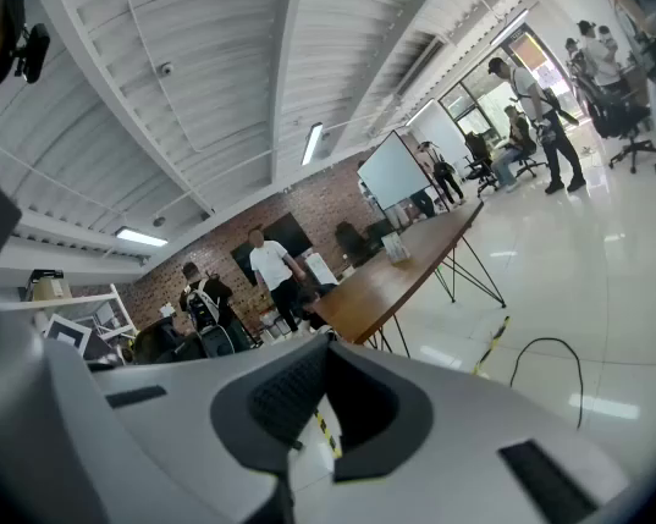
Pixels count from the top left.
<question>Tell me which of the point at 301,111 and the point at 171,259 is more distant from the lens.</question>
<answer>point at 171,259</answer>
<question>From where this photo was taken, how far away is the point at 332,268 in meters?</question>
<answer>4.20</answer>
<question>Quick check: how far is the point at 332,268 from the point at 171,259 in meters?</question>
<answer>3.53</answer>
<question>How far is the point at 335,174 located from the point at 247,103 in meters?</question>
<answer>3.01</answer>
